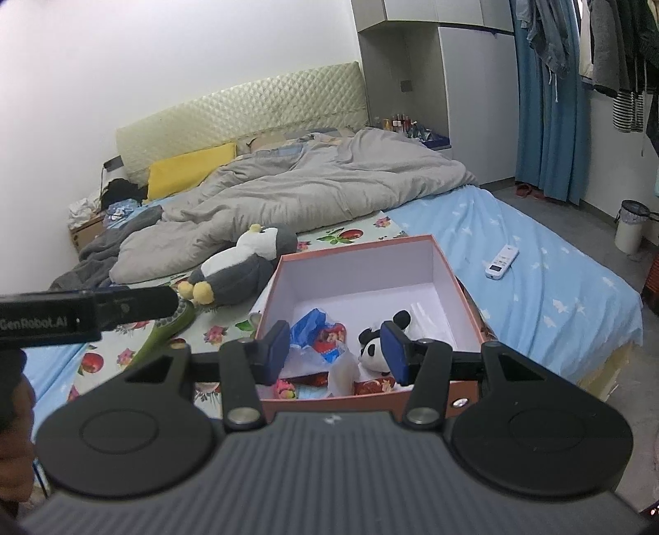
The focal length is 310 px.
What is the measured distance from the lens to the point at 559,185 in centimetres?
181.0

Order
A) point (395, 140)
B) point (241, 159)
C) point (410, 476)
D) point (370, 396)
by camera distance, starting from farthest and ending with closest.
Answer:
point (395, 140)
point (241, 159)
point (370, 396)
point (410, 476)

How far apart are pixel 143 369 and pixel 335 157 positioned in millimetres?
1265

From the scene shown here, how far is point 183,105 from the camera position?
1.742 meters

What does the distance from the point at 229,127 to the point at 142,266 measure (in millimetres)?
1391

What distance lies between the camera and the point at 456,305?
1.514 feet

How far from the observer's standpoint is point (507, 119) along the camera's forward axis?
6.322 ft

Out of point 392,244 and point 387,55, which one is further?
point 387,55

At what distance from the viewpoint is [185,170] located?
5.755 ft

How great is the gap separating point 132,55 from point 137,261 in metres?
1.780

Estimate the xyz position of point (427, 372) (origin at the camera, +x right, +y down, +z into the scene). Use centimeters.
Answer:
(2.5, 3.1, 7.4)

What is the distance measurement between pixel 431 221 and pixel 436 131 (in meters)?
1.479

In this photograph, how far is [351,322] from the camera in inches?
22.81

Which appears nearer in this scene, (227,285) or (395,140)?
(227,285)

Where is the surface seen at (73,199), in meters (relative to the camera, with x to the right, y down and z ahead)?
(-1.920, -0.405, 1.615)

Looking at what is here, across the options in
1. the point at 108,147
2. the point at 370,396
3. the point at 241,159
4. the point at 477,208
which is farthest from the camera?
the point at 108,147

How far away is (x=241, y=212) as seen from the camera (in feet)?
2.893

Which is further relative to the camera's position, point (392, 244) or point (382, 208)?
point (382, 208)

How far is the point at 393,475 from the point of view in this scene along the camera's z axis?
0.132 feet

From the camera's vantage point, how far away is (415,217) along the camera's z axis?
89.5 cm

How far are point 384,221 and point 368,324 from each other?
16.35 inches

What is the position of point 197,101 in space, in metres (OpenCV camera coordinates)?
(-0.942, -1.052, 1.762)

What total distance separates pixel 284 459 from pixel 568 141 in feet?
7.982
